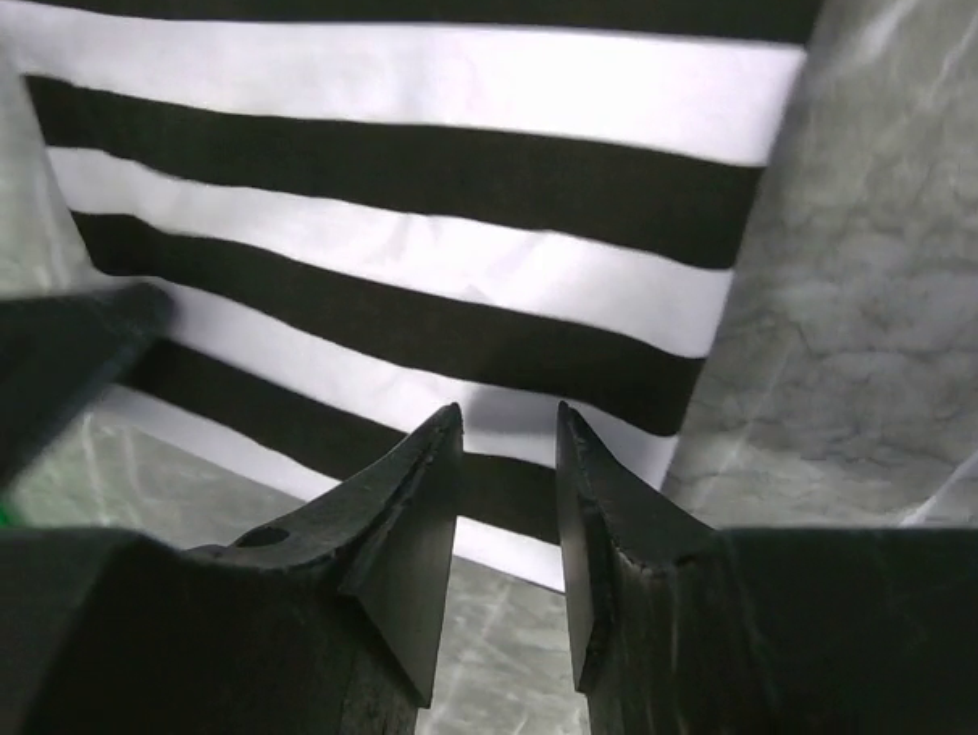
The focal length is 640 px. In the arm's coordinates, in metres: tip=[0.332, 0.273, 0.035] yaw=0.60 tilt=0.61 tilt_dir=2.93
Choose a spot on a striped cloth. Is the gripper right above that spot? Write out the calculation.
Striped cloth: pixel (413, 186)
Where the gripper would land: (523, 405)
Offset right in the picture ≈ -0.026 m
Offset up in the picture ≈ 0.052 m
Picture right, in the arm's axes = (cos(yaw), sin(yaw)) = (cos(0.60), sin(0.60)) = (0.825, 0.565)
Picture up, in the arm's axes = (-sin(yaw), cos(yaw)) = (-0.565, 0.825)
Move = offset right * picture right + offset up * picture up = -0.026 * (0.825, 0.565) + 0.052 * (-0.565, 0.825) = (-0.051, 0.028) m
Target = tip + move = (0.332, 0.273) + (-0.051, 0.028) = (0.281, 0.301) m
Distance to move = sqrt((-0.051)^2 + 0.028^2) = 0.058 m
Lined up (within 0.02 m)? 0.058 >= 0.02, so no
